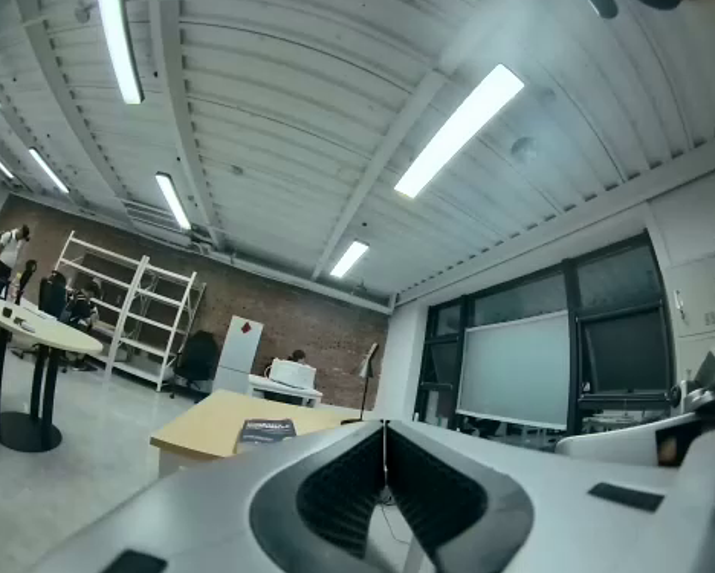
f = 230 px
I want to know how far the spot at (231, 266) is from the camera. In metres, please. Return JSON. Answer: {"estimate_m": 4.4}
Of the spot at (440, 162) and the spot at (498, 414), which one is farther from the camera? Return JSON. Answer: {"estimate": "spot at (498, 414)"}
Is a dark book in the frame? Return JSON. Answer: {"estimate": true}
